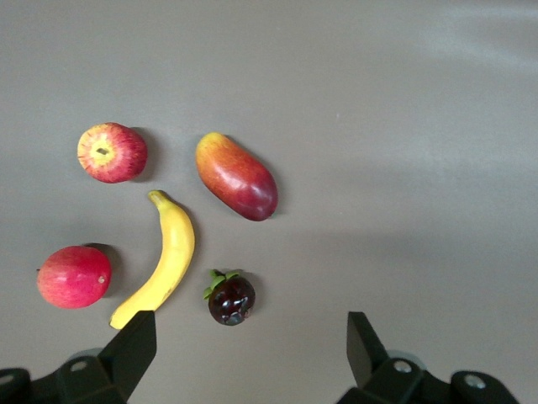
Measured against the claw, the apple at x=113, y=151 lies left.
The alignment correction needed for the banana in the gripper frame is 4 inches to the left and 1 inch up.
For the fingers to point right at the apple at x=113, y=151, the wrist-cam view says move up.
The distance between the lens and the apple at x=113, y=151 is 14 inches.
